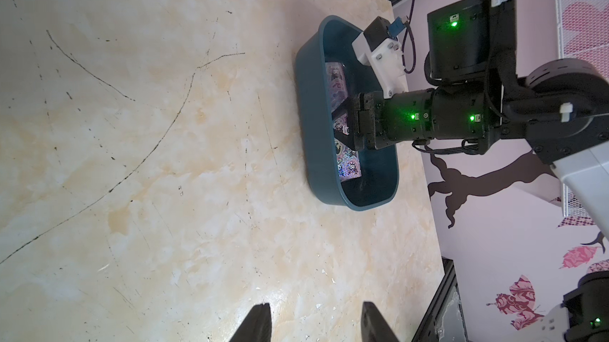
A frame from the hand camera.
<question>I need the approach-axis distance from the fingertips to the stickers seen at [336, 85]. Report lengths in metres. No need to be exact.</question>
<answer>Approx. 0.35 m.</answer>
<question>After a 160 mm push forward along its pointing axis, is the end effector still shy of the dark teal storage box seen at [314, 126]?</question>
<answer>Yes</answer>
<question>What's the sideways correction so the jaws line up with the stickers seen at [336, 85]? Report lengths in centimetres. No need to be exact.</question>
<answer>Approximately 4 cm to the right.</answer>
